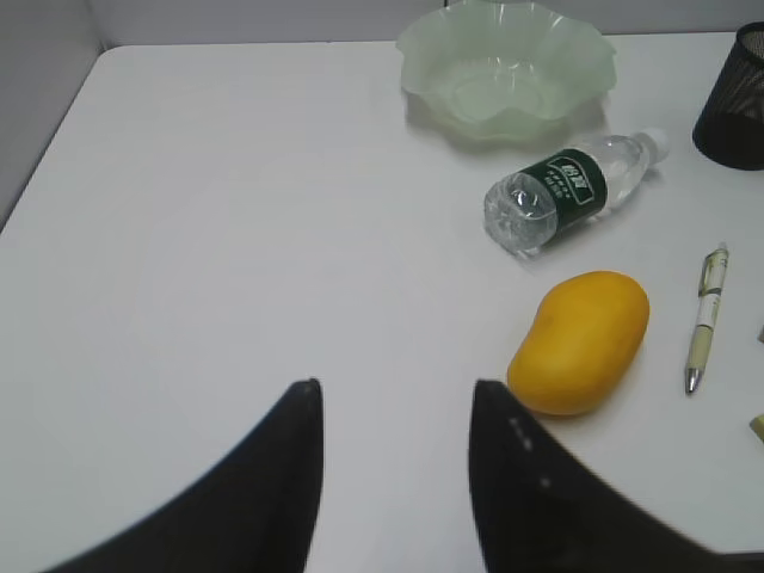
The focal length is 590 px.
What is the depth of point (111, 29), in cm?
66.2
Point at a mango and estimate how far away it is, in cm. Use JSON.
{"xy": [577, 352], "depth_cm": 34.3}
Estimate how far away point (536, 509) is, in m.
0.075
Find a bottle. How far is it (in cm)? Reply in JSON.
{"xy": [590, 178], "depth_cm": 44.0}
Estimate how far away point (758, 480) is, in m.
0.341
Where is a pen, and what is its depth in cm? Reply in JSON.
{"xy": [714, 265], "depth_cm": 43.9}
